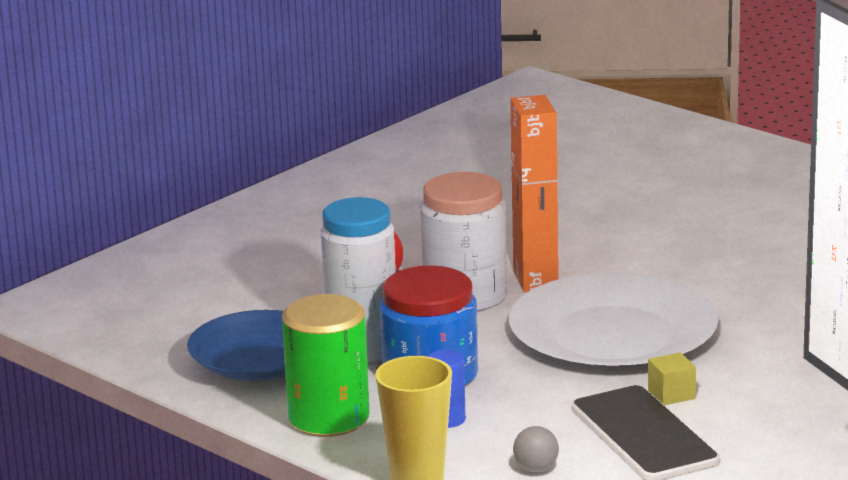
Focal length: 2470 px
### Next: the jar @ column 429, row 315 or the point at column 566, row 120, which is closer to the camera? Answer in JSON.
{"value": "jar @ column 429, row 315"}

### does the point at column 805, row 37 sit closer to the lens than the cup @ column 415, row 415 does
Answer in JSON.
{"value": false}

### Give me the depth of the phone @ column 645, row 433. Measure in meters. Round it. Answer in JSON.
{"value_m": 2.2}

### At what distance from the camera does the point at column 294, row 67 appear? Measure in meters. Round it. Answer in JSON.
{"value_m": 2.8}

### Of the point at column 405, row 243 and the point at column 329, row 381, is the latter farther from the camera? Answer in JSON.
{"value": false}

